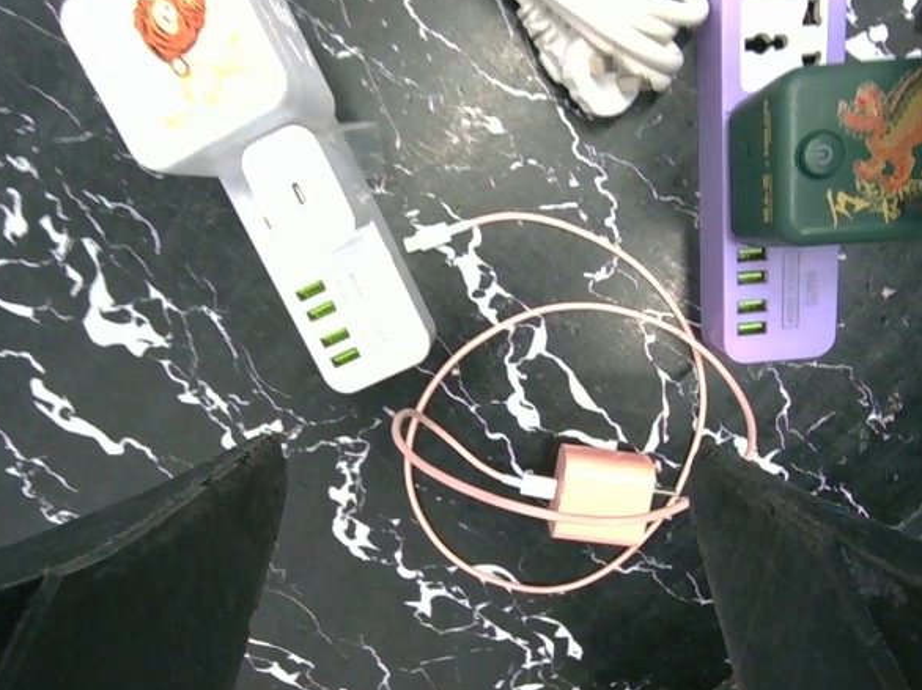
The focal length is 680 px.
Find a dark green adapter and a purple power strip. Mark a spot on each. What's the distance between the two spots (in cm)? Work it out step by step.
Dark green adapter: at (839, 132), depth ≈ 21.2 cm
Purple power strip: at (798, 337), depth ≈ 28.8 cm
Gap across the image ≈ 6.4 cm
Depth gap = 28.8 − 21.2 = 7.6 cm
Straight-line distance = √(gap across the image² + depth gap²) = √(6.4² + 7.6²) = 9.9 cm
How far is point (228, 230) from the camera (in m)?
0.305
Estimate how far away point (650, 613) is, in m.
0.354
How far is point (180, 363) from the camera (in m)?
0.319
